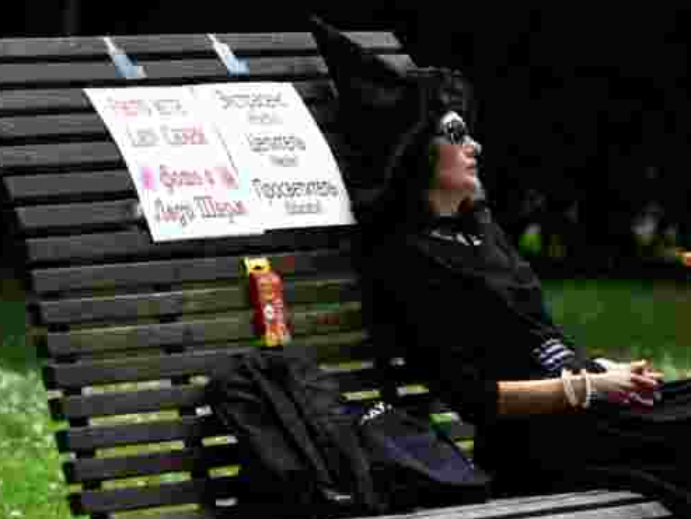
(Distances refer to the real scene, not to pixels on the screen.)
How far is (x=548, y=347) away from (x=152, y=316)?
112 cm

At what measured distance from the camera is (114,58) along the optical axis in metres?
15.2

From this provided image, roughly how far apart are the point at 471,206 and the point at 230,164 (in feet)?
2.02

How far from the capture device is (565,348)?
15.1 meters

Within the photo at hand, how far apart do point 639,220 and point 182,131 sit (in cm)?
3090

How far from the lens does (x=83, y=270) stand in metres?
14.2

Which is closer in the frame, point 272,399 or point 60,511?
point 272,399

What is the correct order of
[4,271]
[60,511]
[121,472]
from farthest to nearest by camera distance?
[4,271]
[60,511]
[121,472]

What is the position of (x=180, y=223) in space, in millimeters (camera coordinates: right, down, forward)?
(-390, -84, 14716)

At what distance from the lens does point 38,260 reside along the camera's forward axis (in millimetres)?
14076

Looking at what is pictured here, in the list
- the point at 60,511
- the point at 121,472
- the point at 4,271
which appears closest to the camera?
the point at 121,472

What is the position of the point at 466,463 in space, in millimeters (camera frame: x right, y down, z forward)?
(283, 479, 14642)

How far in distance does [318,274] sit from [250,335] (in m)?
0.50

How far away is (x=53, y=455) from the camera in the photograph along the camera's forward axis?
79.9 ft

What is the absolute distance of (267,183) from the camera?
15.2 metres

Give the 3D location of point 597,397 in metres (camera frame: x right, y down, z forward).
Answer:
(0.59, 0.32, 14.61)

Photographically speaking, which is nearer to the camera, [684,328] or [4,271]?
[684,328]

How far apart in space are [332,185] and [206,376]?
1.07 metres

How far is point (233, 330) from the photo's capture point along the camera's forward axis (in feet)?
48.3

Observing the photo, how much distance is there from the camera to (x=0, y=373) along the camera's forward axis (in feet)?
101

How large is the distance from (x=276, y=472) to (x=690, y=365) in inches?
716

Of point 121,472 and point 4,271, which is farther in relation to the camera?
point 4,271

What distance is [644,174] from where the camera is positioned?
44.4 m
